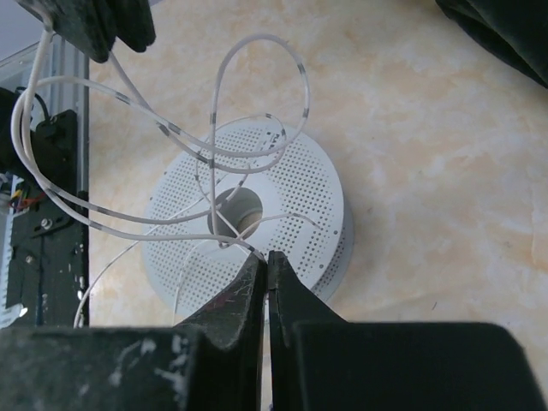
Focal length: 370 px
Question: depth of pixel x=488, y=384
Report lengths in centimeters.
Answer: 3.1

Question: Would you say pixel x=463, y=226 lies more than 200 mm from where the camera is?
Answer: yes

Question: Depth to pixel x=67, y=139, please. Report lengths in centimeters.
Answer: 54.7

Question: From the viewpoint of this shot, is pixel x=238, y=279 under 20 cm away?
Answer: yes

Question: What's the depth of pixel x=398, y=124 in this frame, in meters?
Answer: 0.392

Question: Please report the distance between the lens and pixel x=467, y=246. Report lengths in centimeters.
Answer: 32.6

